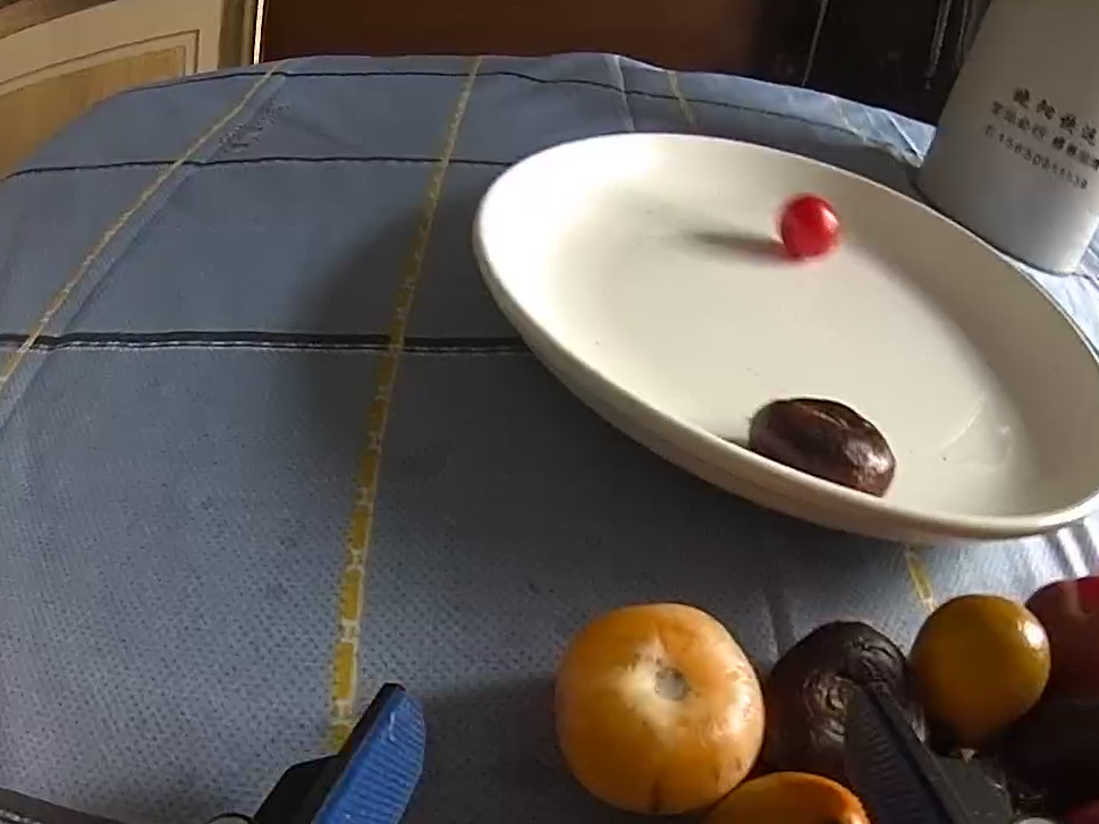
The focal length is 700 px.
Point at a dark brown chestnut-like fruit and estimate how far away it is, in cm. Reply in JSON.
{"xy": [827, 440], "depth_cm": 17.6}
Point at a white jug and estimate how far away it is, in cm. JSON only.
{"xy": [1048, 107], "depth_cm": 32.4}
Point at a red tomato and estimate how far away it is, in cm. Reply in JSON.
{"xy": [1092, 619], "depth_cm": 15.2}
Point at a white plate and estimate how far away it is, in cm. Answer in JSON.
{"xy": [632, 255], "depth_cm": 26.8}
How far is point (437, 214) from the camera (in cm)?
28.1
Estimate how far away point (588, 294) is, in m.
0.241
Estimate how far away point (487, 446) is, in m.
0.198
